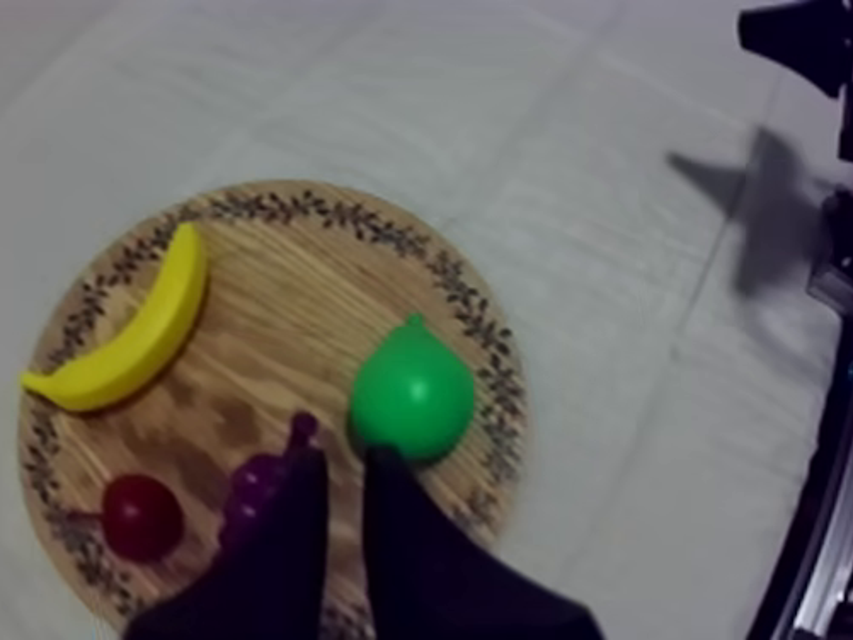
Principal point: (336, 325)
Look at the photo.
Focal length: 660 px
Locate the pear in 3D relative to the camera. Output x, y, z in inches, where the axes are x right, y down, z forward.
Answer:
(1.6, 1.4, 13.5)
